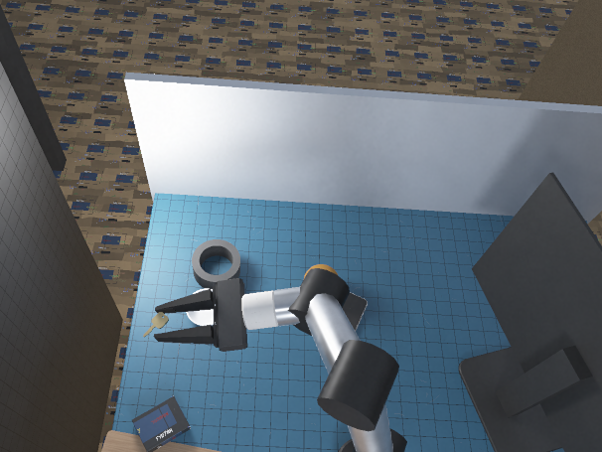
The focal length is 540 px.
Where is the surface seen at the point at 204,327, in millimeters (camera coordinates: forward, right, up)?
(885, -163, -170)

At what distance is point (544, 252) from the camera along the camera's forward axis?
95.4 cm

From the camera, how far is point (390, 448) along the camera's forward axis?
2.788 feet

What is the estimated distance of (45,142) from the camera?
89.42 inches

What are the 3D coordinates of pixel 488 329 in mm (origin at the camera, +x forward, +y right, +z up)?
(1228, 423, -235)

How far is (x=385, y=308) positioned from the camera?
1229 millimetres

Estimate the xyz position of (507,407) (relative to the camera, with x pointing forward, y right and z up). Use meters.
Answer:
(1.108, 0.422, -0.374)

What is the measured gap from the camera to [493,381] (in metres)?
1.15

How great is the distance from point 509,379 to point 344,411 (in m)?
0.63

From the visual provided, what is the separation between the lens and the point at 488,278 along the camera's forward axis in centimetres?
113.7

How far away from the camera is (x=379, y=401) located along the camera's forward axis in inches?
26.13

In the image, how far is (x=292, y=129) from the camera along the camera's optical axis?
3.742 ft

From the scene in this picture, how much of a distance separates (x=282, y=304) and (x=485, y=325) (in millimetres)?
579

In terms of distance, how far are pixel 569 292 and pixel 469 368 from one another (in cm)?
32.8

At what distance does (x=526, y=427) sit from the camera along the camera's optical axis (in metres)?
1.11
